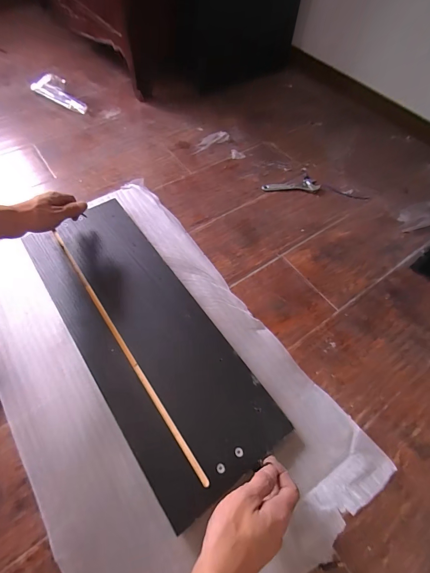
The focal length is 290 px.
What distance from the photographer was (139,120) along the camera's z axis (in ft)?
2.821

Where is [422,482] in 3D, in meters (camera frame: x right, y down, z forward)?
(0.302, 0.285, 0.423)

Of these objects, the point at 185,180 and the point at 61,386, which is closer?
the point at 61,386

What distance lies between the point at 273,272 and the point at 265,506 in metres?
0.404

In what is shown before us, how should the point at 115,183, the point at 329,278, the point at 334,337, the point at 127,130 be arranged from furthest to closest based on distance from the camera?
1. the point at 127,130
2. the point at 115,183
3. the point at 329,278
4. the point at 334,337

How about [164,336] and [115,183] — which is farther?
[115,183]

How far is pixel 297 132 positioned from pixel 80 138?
617 mm

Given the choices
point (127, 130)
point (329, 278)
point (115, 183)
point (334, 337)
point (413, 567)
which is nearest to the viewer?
point (413, 567)

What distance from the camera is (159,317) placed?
1.667 feet

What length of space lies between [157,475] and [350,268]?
0.514 m

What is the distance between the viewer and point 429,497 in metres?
0.415

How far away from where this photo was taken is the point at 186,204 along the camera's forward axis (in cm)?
69.2

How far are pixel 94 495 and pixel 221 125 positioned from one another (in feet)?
2.859

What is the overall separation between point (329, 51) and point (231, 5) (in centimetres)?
36.7

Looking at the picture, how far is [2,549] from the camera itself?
369 mm

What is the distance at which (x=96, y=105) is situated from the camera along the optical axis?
2.828ft

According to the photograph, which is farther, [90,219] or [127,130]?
[127,130]

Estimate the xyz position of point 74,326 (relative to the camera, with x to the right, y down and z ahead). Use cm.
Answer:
(-23.7, 6.8, 49.3)

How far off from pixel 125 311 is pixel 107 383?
124 mm

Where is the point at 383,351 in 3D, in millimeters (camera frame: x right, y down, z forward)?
(305, 118, 527)

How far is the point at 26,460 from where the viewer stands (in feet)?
1.373

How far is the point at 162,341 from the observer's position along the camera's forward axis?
19.35 inches

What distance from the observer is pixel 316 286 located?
1.934ft
